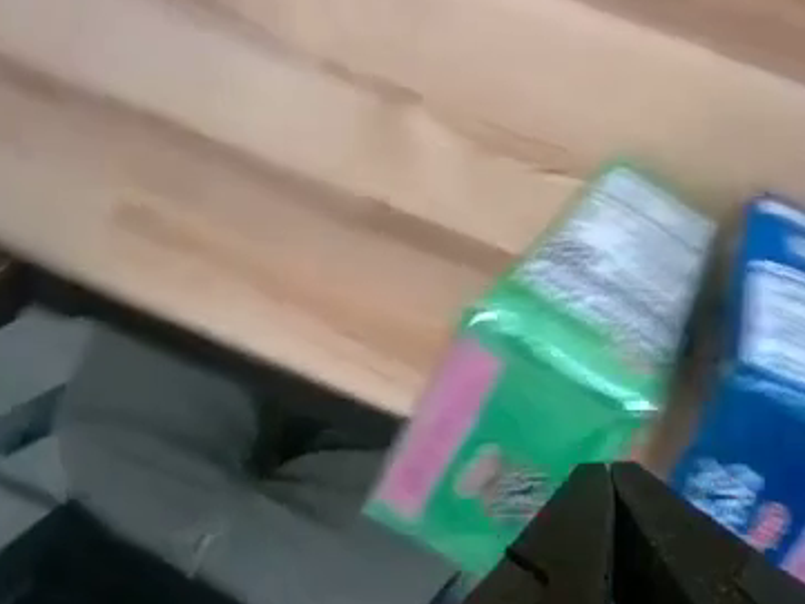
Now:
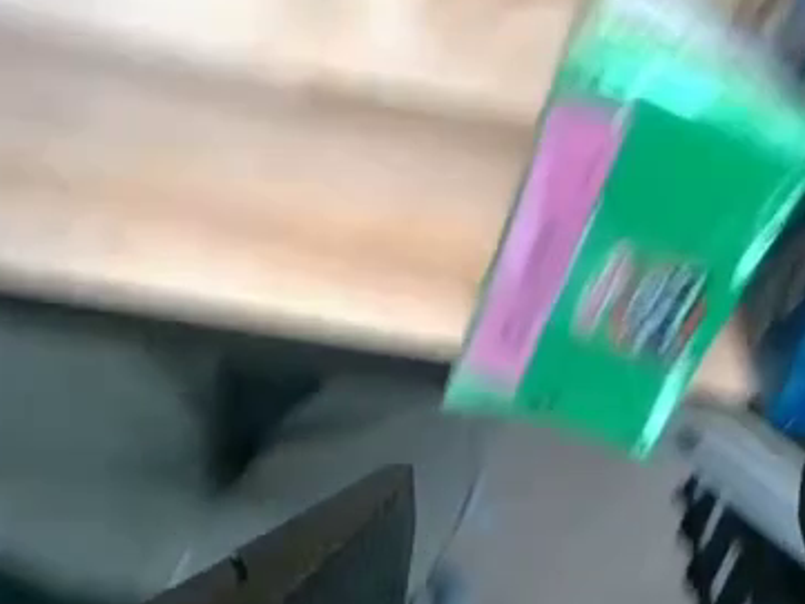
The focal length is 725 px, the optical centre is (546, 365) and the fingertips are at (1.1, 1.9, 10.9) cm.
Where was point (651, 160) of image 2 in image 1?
[519, 395]
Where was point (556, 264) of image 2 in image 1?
[446, 445]
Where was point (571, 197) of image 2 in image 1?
[460, 404]
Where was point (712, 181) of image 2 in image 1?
[560, 419]
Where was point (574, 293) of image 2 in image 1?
[457, 468]
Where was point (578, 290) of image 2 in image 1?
[460, 467]
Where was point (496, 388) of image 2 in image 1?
[402, 513]
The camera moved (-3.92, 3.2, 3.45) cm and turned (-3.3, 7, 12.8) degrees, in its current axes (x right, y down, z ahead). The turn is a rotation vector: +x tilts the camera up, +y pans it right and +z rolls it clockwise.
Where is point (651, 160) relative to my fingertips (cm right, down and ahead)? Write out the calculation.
Match in image 1: (519, 395)
Lens distortion: small
Without the rotation = (519, 395) rotated by (3.3, -7, -12.8) degrees = (433, 369)
Shift in x = 433 - 651 = -218 px
Pixels from centre = 433 - 546 = -113 px
Depth = (focal length * move right - pixels from centre * move ahead) / shift = (725 * (-3.92) - (-113) * 3.45) / (-218) = (-2842 - (-389.85)) / (-218) = -2452.15 / (-218) = 11.2 cm
Right of the camera = (x - centre x) * depth / focal length = (651 - 546) * 11.2 / 725 = 1.6 cm
Down from the camera = (y - centre y) * depth / focal length = (160 - 365) * 11.2 / 725 = -3.2 cm
Offset = (right, down, depth) - fingertips = (1.6, -3.2, 11.2) - (1.1, 1.9, 10.9) = (0.5, -5.1, 0.3) cm
Is that point where the fingertips would close? no
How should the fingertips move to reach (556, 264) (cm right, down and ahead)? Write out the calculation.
Match in image 1: (446, 445)
Lens distortion: small
Without the rotation = (446, 445) rotated by (3.3, -7, -12.8) degrees = (371, 435)
Shift in x = 371 - 556 = -185 px
Pixels from centre = 371 - 546 = -175 px
Depth = (focal length * move right - pixels from centre * move ahead) / shift = (725 * (-3.92) - (-175) * 3.45) / (-185) = (-2842 - (-603.75)) / (-185) = -2238.25 / (-185) = 12.1 cm
Right of the camera = (x - centre x) * depth / focal length = (556 - 546) * 12.1 / 725 = 0.2 cm
Down from the camera = (y - centre y) * depth / focal length = (264 - 365) * 12.1 / 725 = -1.7 cm
Offset = (right, down, depth) - fingertips = (0.2, -1.7, 12.1) - (1.1, 1.9, 10.9) = (-0.9, -3.6, 1.2) cm
Is that point where the fingertips would close? no
